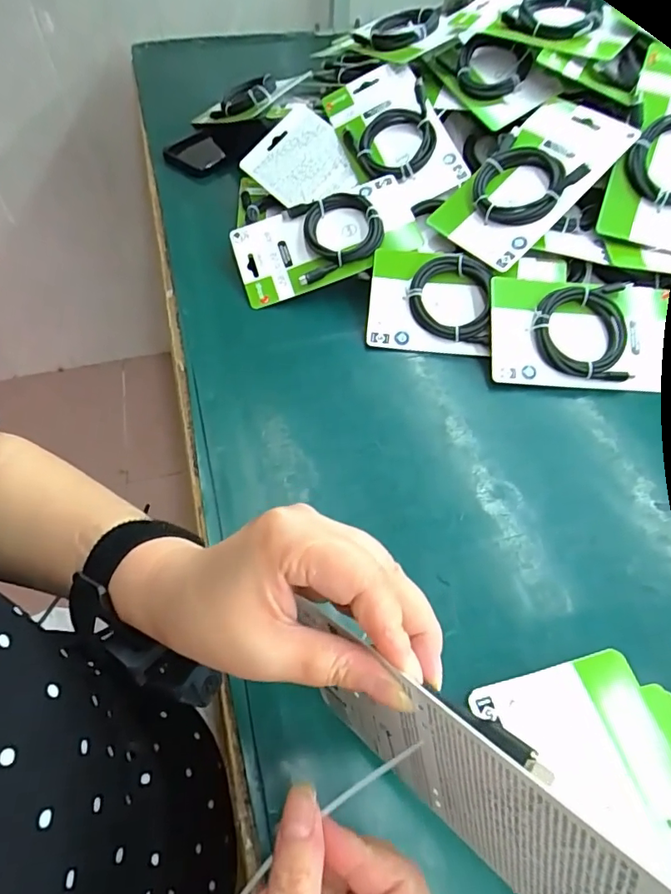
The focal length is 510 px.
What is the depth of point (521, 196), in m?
0.471
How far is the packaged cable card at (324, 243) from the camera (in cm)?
51.4
